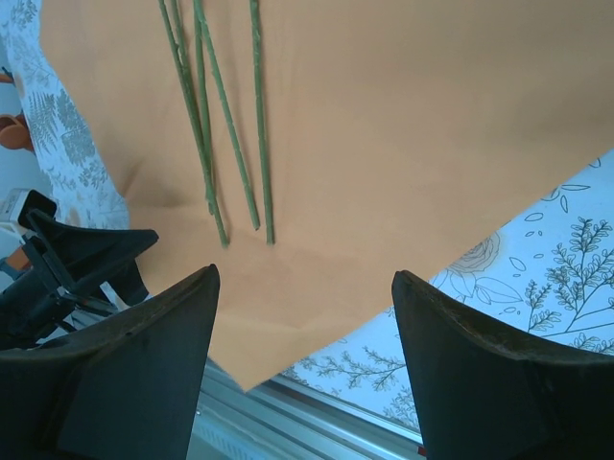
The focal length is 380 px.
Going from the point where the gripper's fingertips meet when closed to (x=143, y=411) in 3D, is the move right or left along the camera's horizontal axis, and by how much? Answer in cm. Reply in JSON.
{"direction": "left", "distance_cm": 3.6}

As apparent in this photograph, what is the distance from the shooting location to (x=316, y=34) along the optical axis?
9.74 inches

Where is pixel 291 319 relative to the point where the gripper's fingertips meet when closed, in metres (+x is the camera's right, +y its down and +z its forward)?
(-0.014, 0.062, 0.188)

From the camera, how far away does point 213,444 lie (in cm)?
50.0

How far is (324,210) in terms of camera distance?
0.28 metres

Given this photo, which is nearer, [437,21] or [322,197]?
[437,21]

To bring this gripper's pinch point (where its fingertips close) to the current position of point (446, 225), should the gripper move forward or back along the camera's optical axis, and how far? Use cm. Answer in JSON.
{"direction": "forward", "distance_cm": 7.7}

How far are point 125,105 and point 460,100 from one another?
0.37 meters

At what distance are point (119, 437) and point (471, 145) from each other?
0.20 m

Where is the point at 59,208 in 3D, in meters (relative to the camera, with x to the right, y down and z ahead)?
(-0.429, -0.035, 0.644)

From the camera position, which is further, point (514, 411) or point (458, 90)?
point (458, 90)

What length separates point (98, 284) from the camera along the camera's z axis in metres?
0.34

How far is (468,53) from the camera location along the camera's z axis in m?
0.20

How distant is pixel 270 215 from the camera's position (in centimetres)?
31.5

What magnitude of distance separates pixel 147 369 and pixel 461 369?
0.234ft

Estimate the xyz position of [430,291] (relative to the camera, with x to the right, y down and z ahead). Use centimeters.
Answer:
(3.7, 1.9, 11.5)

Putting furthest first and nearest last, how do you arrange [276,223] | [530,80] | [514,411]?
[276,223] → [530,80] → [514,411]

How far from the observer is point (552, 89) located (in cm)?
17.7

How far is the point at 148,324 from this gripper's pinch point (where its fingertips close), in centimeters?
7.1

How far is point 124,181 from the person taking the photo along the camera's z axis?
0.47 metres

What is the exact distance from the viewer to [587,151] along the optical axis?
0.572ft

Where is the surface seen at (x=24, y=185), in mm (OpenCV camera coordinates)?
(-531, -81, 697)

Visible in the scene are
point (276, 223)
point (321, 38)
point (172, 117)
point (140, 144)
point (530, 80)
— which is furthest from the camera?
point (140, 144)

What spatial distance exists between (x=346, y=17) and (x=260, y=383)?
349mm

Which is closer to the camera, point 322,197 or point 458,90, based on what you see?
point 458,90

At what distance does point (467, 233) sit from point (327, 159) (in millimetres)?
107

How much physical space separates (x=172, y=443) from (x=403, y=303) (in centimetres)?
8.5
